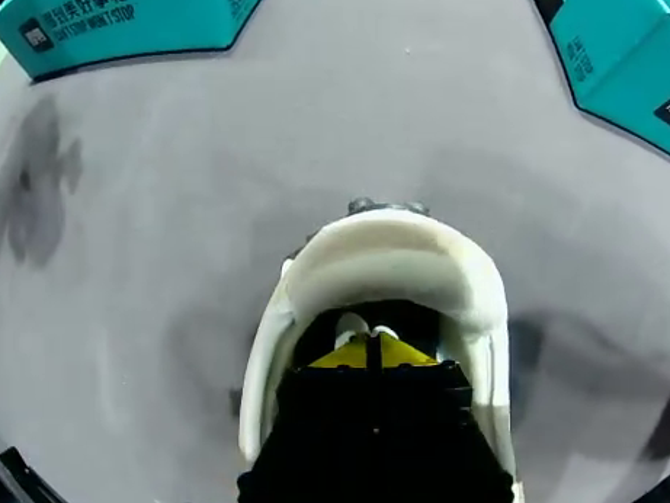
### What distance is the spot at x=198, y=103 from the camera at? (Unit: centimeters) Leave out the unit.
19.5

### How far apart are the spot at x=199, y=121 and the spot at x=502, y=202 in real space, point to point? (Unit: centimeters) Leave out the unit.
21.6

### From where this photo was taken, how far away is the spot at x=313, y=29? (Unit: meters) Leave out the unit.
0.207

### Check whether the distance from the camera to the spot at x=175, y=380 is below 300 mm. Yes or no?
Yes

